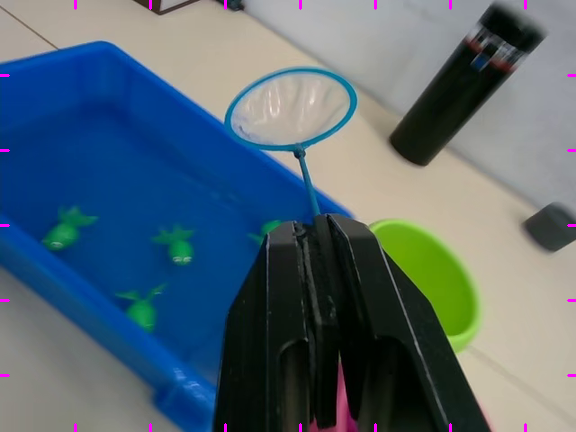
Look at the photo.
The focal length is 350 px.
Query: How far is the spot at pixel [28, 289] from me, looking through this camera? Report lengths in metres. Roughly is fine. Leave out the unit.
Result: 0.23
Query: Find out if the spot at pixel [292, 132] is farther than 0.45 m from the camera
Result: no
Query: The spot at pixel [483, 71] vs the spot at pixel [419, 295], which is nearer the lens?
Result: spot at pixel [419, 295]
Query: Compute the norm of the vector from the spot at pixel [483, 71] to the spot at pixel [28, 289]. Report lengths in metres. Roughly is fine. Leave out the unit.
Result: 0.56
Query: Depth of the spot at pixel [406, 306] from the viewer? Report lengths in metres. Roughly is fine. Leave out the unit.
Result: 0.06
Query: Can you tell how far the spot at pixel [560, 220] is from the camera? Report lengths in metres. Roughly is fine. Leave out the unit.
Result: 0.57
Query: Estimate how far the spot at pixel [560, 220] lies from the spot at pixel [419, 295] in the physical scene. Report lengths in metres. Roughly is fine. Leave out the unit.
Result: 0.66
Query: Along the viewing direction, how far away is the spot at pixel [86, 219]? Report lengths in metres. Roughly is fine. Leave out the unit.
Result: 0.27
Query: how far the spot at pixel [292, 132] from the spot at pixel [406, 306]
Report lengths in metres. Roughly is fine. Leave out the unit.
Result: 0.15
